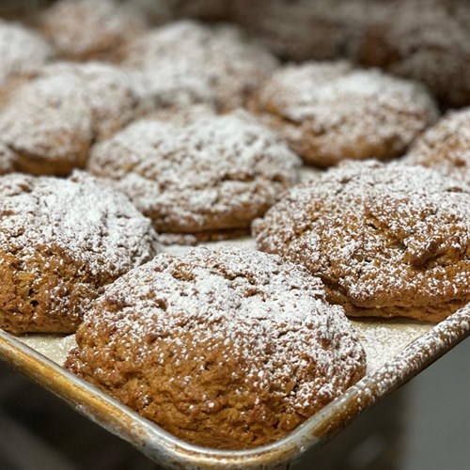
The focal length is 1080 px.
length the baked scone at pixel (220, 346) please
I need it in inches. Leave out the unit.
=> 4.0
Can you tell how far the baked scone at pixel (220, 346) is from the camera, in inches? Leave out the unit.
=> 14.7
